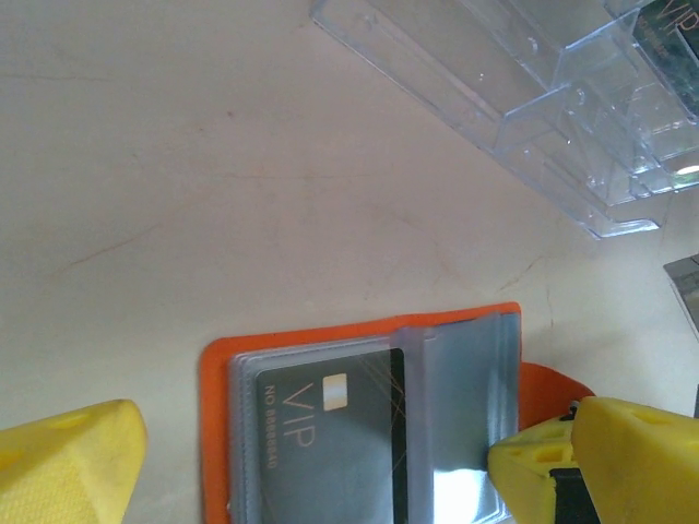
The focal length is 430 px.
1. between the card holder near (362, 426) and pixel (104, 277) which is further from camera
Looks like the card holder near (362, 426).
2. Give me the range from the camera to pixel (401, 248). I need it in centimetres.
Its depth is about 16.8 cm.
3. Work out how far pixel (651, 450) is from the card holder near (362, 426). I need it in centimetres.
They're about 9.5 cm apart.
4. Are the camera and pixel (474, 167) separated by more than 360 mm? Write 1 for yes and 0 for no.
0
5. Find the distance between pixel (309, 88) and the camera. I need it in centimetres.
14.6 cm from the camera.
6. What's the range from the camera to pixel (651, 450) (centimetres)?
Pixel (651, 450) sits about 7.0 cm away.
